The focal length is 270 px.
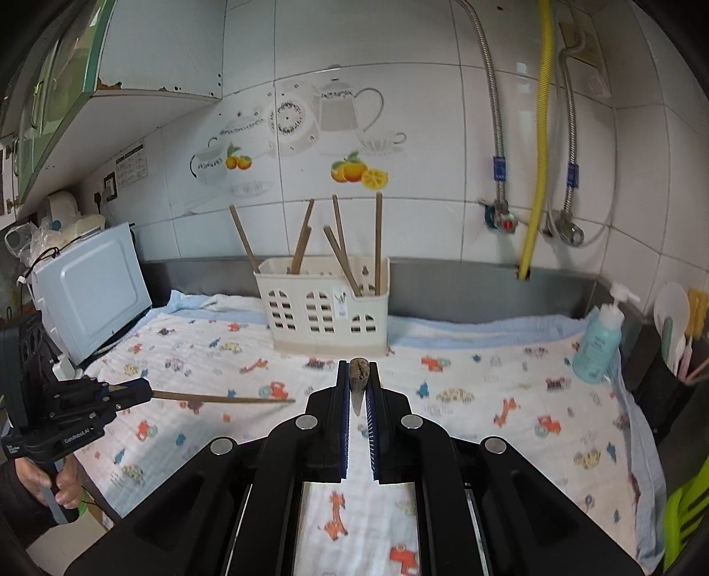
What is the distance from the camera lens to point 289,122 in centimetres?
40.6

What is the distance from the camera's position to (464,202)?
41.7cm

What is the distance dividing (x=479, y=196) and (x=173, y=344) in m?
0.643

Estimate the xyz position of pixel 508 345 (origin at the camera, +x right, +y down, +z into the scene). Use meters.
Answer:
(0.266, 0.076, 0.412)

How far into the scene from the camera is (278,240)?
527 millimetres

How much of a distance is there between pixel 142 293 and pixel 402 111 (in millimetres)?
735

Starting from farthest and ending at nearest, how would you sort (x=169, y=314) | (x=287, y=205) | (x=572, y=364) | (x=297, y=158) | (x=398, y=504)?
(x=169, y=314), (x=287, y=205), (x=297, y=158), (x=572, y=364), (x=398, y=504)

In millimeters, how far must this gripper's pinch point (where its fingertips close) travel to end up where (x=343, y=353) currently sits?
298

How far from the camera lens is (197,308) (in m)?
0.584

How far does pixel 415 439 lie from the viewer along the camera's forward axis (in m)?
0.072

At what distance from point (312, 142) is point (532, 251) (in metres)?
0.446

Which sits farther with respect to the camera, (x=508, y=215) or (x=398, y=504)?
(x=508, y=215)

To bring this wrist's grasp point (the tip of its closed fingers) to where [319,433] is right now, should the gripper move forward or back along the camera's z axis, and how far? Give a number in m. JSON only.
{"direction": "back", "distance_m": 0.054}

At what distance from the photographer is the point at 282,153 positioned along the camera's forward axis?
0.438 meters

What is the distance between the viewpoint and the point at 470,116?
0.341 m

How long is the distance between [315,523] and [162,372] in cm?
37.1

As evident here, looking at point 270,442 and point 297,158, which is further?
point 297,158

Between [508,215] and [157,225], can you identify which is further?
[157,225]

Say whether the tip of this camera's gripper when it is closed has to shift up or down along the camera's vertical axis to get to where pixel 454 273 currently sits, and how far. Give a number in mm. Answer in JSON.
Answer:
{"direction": "up", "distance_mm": 86}

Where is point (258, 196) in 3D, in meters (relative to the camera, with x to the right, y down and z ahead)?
(-0.189, -0.207, 0.489)

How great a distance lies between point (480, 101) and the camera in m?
0.323

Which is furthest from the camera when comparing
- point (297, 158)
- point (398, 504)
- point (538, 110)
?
point (297, 158)

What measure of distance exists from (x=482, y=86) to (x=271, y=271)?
0.478 metres

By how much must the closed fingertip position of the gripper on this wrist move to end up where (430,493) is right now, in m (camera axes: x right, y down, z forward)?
(0.017, 0.010, -0.077)

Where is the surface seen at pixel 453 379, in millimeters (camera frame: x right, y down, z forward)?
(143, 111, 364)

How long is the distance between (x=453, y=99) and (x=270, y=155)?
342 millimetres

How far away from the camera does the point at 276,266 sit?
429mm
